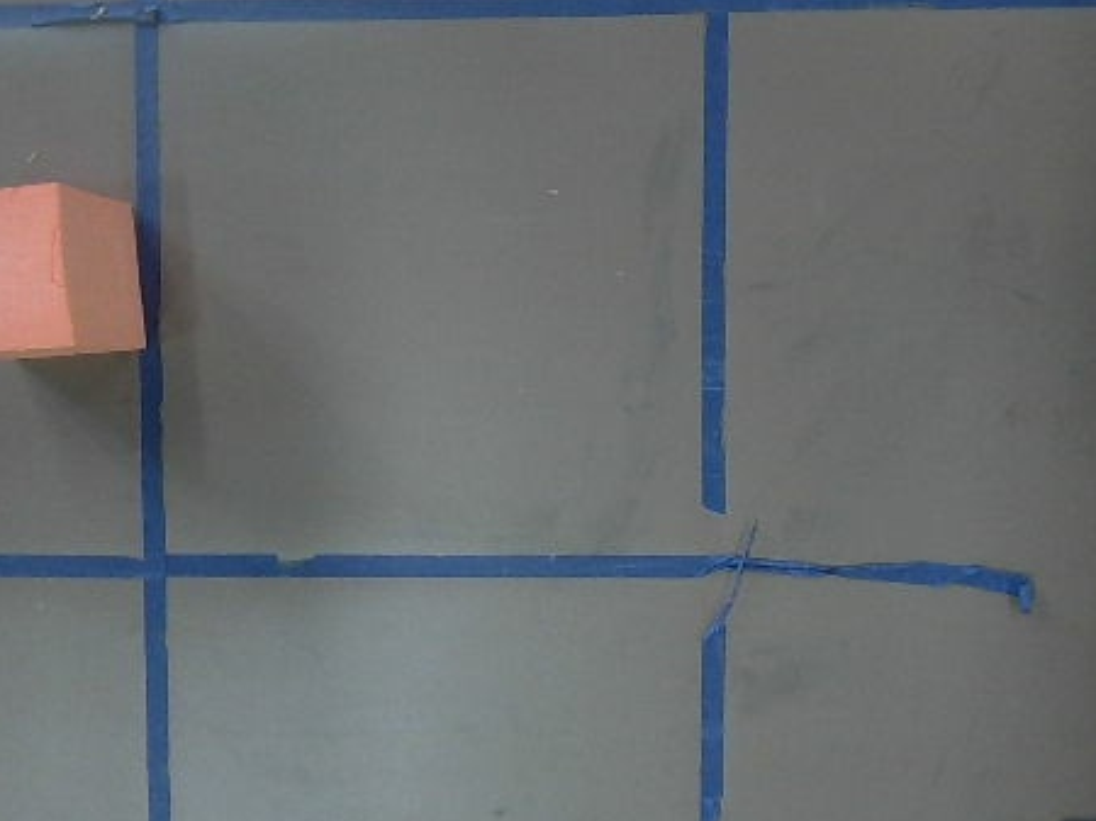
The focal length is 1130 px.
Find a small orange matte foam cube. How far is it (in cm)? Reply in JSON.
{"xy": [28, 264], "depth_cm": 42.9}
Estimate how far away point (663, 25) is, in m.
0.473
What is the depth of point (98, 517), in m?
0.495
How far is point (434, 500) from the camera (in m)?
0.488
